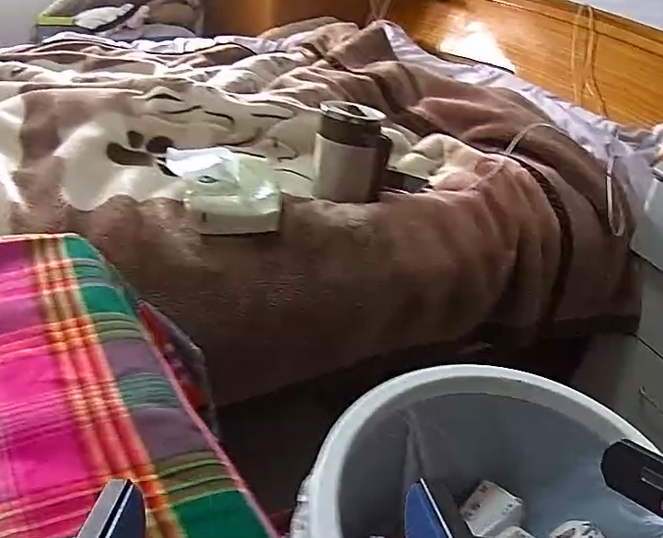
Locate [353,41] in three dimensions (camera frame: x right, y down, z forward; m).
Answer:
(0.067, -0.618, 1.454)

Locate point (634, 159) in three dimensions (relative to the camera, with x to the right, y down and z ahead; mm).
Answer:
(556, -215, 925)

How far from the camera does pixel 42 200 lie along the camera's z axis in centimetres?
58.1

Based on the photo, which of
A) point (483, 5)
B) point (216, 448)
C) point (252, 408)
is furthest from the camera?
point (483, 5)

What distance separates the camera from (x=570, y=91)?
1378mm

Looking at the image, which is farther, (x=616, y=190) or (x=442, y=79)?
(x=442, y=79)

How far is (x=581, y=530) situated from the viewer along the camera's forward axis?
301mm

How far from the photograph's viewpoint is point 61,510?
21.1 centimetres

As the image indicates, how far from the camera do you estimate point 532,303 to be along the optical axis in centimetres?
81.7

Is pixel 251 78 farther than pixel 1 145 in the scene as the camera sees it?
Yes

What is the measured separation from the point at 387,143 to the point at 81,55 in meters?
0.972

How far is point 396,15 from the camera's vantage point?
1906 mm

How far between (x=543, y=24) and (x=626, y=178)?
753mm

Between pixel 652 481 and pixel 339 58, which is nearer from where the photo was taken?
pixel 652 481

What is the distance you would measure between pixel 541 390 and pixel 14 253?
0.389 metres

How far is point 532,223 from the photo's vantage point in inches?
31.36

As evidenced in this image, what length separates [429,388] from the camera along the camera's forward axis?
0.338 meters

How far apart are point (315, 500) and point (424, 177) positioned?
0.675m

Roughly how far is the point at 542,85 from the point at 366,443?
56.14 inches

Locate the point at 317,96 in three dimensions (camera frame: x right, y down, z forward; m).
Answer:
(-0.023, -0.342, 1.086)

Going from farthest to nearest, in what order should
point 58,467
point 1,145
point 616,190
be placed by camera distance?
point 616,190 > point 1,145 > point 58,467

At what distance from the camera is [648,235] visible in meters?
0.872

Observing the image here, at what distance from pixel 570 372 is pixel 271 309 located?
73.9 centimetres
